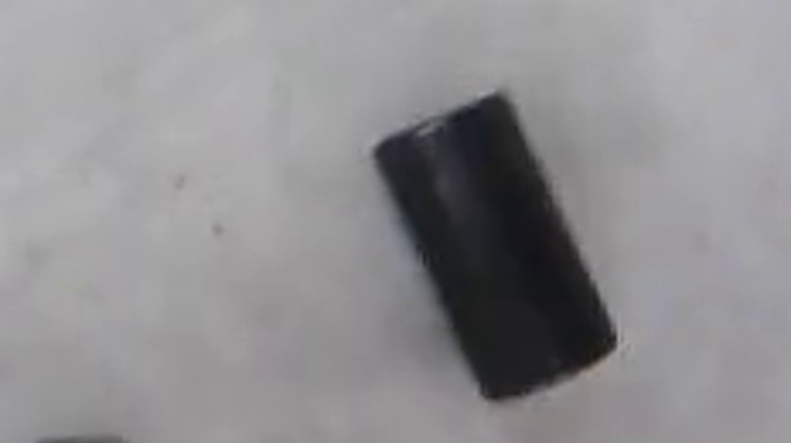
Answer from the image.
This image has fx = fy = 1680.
The real width of the sleeve at (x=496, y=247) is roughly 2 cm.
Based on the photo, the length of the sleeve at (x=496, y=247) is estimated at 4 cm.
Along the camera's viewing axis, the sleeve at (x=496, y=247) is 22 cm out.
